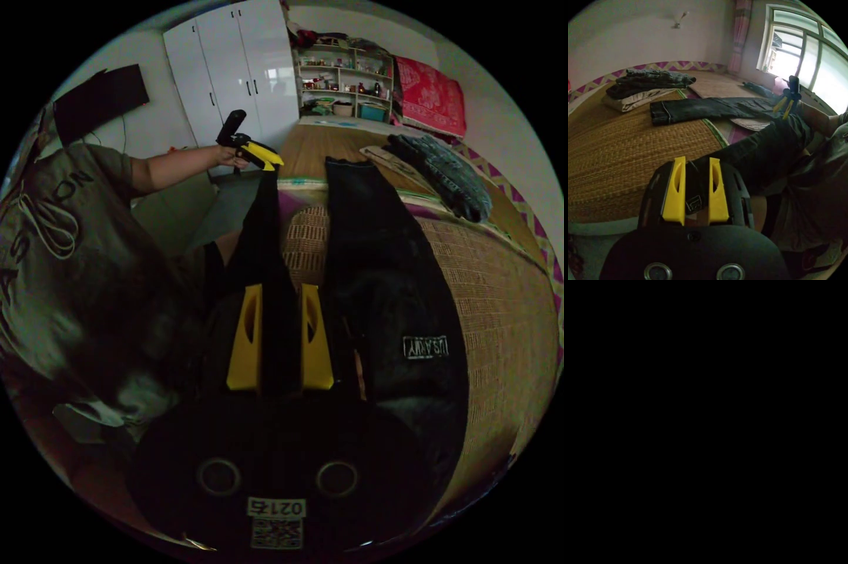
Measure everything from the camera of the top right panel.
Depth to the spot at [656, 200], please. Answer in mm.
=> ~61 millimeters
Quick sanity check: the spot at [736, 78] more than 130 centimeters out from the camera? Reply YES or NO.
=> YES
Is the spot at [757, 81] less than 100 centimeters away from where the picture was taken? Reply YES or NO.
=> NO
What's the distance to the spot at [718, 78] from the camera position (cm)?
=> ~136.1 centimeters
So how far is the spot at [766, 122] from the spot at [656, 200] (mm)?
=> ~590 millimeters
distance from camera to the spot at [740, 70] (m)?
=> ~2.166 meters
